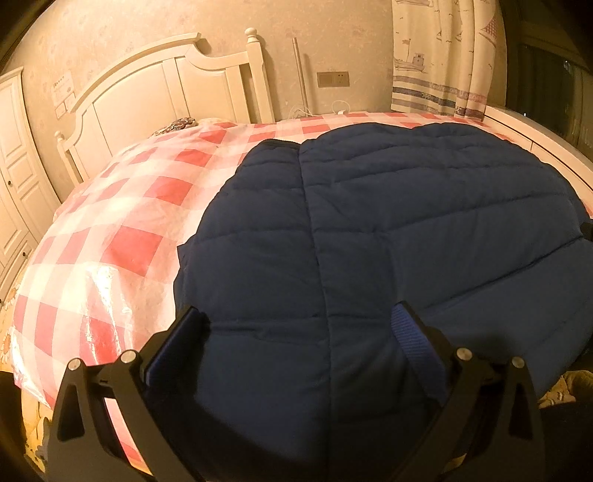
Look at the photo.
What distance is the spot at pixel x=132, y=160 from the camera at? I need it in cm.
32.8 cm

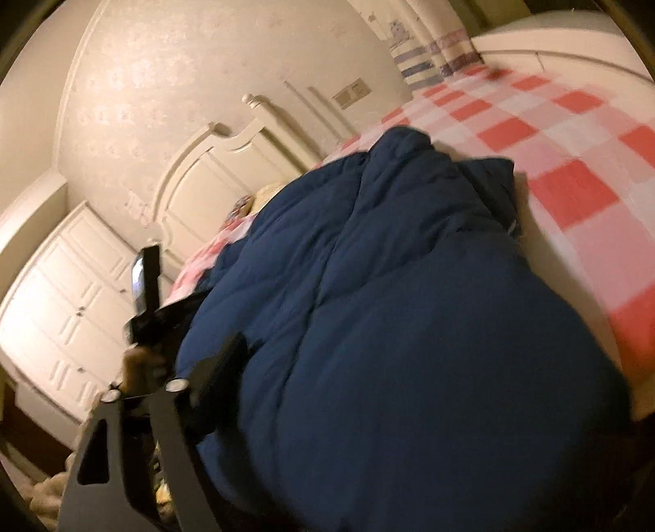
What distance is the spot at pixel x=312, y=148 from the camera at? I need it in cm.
121.1 cm

